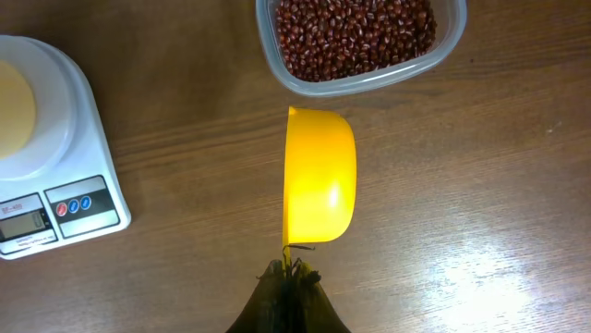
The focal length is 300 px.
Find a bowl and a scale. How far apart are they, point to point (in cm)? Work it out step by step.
Bowl: pixel (417, 66), depth ~ 23.6 cm
Scale: pixel (65, 208), depth ~ 31.5 cm
Gap across the image ~ 36.3 cm
Depth gap = 31.5 - 23.6 = 7.9 cm
Straight-line distance = sqrt(gap across the image**2 + depth gap**2) = sqrt(36.3**2 + 7.9**2) = 37.1 cm
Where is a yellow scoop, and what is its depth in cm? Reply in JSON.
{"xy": [329, 194], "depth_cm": 9.6}
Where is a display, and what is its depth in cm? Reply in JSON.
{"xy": [25, 223], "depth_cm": 31.9}
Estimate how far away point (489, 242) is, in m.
0.309
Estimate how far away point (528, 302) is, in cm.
30.9
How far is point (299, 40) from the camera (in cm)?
26.9
